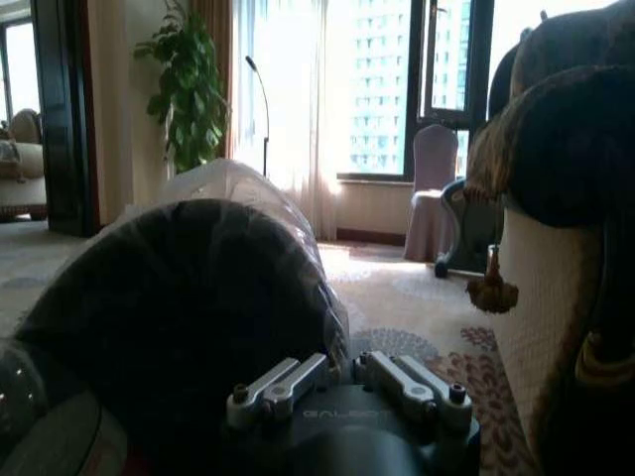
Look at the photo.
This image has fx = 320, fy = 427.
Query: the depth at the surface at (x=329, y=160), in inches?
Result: around 130.5 in
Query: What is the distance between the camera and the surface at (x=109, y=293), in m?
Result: around 0.191 m
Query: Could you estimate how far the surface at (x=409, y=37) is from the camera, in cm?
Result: around 318.6 cm
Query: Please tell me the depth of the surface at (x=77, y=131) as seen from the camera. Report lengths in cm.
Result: around 306.4 cm
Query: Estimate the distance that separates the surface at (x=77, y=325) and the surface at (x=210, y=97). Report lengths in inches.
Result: around 126.9 in
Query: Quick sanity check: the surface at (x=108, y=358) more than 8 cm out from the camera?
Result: yes
